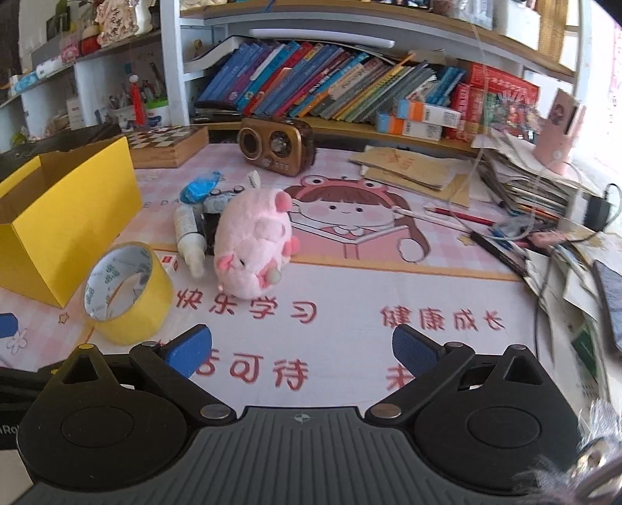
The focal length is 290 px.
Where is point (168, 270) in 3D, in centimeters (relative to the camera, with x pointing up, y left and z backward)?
(-1.3, 14.5, -29.6)

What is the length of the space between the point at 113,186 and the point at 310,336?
314mm

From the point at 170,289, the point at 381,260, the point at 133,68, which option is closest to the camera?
the point at 170,289

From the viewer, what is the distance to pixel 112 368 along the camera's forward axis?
7.2 cm

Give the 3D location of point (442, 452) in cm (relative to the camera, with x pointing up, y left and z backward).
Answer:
(-3.7, -2.7, -4.1)

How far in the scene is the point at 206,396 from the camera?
6.2cm

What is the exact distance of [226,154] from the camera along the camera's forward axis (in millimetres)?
552

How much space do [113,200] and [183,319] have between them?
0.683 feet

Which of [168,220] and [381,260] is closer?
[381,260]

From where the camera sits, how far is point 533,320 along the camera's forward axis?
0.241m

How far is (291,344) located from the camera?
23.4cm

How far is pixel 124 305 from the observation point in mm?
255

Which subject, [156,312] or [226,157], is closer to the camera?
[156,312]

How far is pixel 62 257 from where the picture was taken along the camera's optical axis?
0.236 m

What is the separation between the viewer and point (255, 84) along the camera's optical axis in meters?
0.590

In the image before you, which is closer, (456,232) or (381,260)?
(381,260)

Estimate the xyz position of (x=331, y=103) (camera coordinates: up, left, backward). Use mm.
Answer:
(361, -71, -604)

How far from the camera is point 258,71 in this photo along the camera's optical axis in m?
0.565

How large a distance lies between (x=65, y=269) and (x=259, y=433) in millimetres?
319

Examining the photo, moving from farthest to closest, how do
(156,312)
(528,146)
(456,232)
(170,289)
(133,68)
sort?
(133,68)
(528,146)
(456,232)
(170,289)
(156,312)

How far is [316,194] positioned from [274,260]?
0.202 meters

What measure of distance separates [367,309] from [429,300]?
0.068m

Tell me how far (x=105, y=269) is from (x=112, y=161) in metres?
0.166
